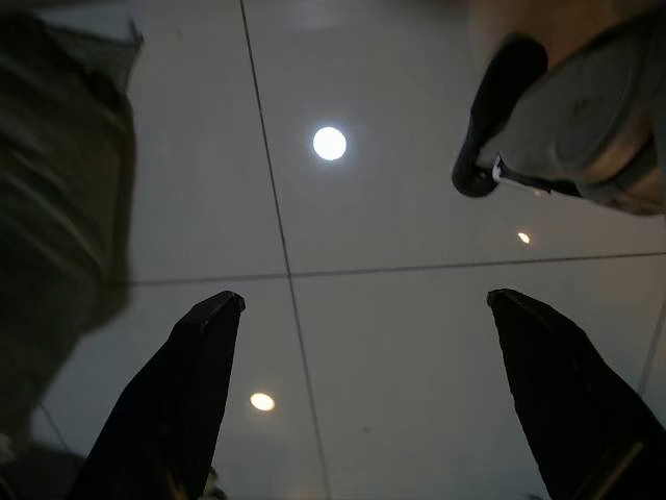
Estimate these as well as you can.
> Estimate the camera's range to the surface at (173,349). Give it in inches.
3.1 inches.
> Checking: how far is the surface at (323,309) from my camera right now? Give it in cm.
72.7 centimetres.
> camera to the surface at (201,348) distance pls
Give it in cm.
7.9 centimetres.
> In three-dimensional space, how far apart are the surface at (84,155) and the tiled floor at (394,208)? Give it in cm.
42.4 centimetres.
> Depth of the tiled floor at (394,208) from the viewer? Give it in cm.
63.7 centimetres.
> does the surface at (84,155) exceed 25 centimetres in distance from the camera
Yes.
